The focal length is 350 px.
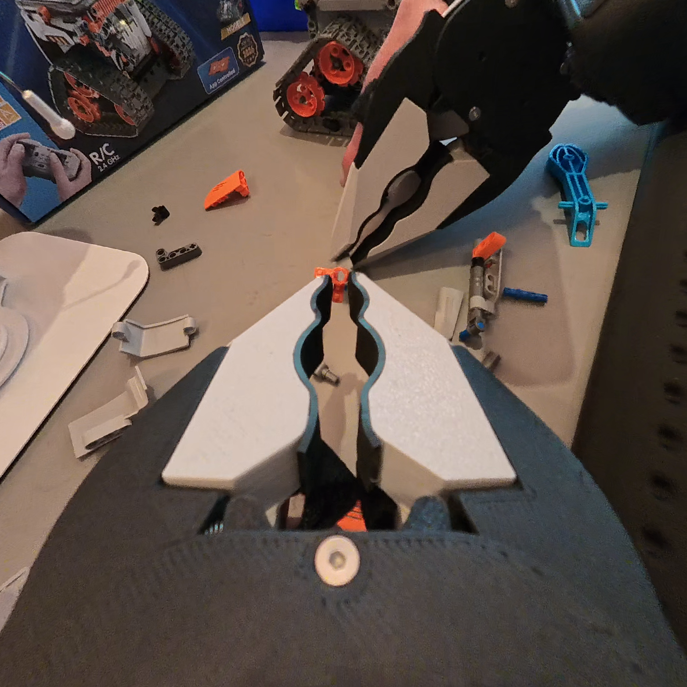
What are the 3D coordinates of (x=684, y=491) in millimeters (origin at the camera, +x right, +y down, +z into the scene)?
(132, 55, 143)

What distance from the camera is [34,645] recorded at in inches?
1.90

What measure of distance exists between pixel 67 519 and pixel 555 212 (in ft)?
0.956

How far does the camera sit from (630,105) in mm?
97

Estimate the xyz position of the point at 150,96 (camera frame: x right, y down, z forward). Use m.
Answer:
(-0.187, -0.242, 0.321)

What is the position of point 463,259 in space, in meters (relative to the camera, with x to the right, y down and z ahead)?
(0.080, -0.058, 0.232)

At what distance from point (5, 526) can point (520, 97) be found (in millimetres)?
335

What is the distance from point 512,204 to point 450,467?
0.243 m

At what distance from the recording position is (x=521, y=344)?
20.0 centimetres

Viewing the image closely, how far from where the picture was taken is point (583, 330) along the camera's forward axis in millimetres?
199

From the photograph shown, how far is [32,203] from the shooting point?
0.962ft

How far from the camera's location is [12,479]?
0.201 m

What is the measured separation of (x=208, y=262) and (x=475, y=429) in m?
0.238

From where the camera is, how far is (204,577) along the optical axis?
0.165ft

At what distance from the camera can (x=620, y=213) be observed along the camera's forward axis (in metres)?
0.233

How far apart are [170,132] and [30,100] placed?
20.7cm

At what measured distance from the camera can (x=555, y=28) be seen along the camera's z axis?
14.3 centimetres

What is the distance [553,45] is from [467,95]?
4.0cm
